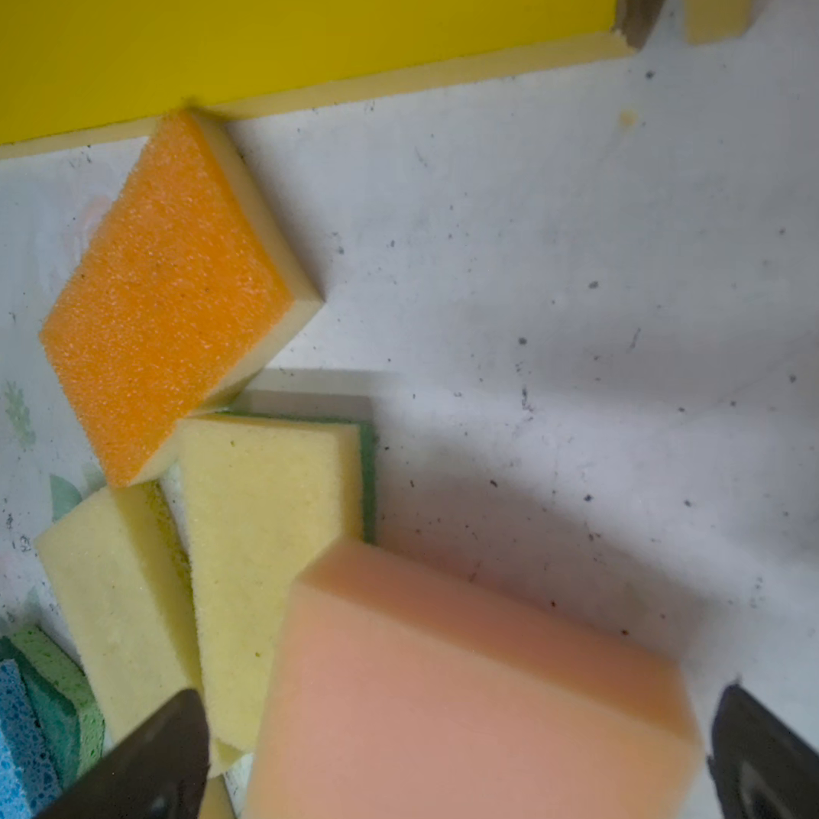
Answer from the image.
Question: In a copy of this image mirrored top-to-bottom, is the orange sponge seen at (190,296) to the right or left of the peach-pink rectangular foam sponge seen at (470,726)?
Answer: left

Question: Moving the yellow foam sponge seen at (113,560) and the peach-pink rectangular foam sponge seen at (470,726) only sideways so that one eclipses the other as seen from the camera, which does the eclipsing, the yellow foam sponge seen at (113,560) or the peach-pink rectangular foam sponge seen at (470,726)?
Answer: the peach-pink rectangular foam sponge

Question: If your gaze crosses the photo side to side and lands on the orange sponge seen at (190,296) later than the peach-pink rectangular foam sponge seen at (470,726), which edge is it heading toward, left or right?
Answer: left

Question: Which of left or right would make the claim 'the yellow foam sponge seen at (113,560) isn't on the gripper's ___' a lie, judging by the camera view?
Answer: left

